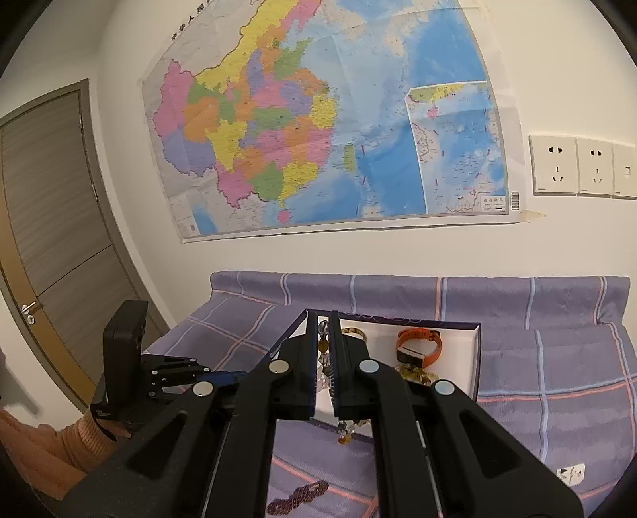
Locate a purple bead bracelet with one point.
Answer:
[299,498]

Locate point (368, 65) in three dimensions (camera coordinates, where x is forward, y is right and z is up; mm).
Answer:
(276, 70, 282)

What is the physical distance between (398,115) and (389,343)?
337mm

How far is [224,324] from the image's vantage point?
1.648ft

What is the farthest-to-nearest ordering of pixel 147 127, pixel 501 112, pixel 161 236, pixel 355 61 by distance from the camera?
pixel 161 236 → pixel 147 127 → pixel 355 61 → pixel 501 112

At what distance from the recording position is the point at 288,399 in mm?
67

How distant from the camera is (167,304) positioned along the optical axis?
131.6cm

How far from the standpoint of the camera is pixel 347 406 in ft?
0.211

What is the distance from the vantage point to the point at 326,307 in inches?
19.97

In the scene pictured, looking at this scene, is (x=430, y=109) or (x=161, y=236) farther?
(x=161, y=236)

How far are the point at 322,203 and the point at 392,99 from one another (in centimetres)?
21.9

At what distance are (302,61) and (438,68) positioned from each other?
0.713 ft

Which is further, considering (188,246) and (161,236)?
(161,236)

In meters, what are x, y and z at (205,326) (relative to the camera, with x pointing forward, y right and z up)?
(0.510, -0.270, -0.164)

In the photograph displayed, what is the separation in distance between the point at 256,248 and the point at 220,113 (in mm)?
334

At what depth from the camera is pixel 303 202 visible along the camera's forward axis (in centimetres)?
45.4

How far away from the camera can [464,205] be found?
31.4 centimetres

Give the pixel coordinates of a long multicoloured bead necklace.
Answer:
(323,345)

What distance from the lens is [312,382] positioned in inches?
2.93
